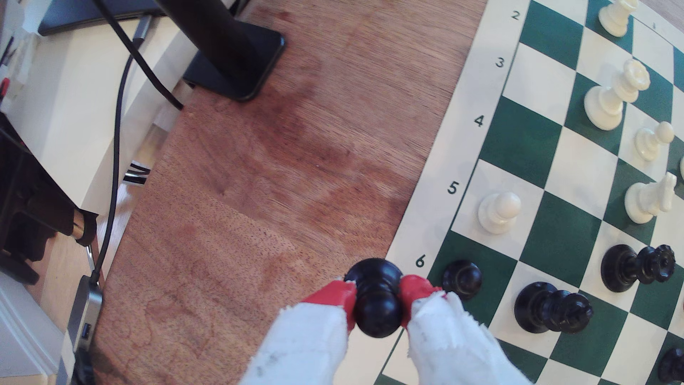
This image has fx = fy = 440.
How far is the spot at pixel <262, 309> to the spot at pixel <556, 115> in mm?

176 mm

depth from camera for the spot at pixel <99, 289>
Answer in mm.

213 mm

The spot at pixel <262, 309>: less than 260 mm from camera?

yes

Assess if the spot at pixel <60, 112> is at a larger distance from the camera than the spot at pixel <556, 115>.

yes

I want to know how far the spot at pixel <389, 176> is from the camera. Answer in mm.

205 mm

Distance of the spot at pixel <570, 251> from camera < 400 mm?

yes

